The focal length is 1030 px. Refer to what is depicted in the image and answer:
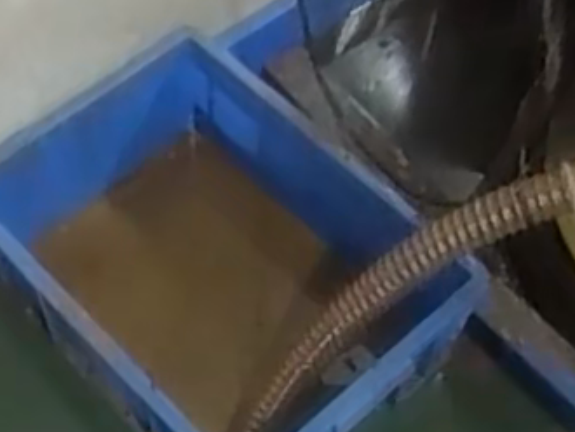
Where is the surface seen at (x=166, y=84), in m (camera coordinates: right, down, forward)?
(-0.142, -0.154, 1.223)

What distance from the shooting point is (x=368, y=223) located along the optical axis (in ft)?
3.924

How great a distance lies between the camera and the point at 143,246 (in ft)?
4.055

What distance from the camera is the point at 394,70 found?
6.073 feet

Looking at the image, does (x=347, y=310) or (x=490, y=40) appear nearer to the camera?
(x=347, y=310)

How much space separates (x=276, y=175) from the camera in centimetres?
124.0

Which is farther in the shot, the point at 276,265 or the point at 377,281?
the point at 276,265

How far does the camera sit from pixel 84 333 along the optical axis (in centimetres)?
101.7

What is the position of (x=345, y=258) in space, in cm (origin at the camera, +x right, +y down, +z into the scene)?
(7.0, 5.2, 124.3)

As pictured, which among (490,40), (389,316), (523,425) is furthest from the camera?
(490,40)

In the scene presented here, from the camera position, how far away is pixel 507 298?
111.1cm

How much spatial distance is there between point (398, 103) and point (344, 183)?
0.772 meters

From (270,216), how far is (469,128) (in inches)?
32.98

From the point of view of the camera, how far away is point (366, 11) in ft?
4.875

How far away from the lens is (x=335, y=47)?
150.0 centimetres

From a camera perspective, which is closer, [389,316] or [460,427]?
[389,316]

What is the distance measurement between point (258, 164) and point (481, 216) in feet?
1.108

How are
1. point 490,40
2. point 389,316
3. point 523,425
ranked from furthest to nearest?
point 490,40
point 523,425
point 389,316

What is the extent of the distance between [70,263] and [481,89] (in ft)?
3.282

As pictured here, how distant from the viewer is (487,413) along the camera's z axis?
3.841 ft

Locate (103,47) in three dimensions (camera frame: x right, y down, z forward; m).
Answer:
(-0.202, -0.184, 1.149)

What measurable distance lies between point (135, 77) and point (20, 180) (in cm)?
17.6

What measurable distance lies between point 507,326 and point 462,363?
11.6 cm
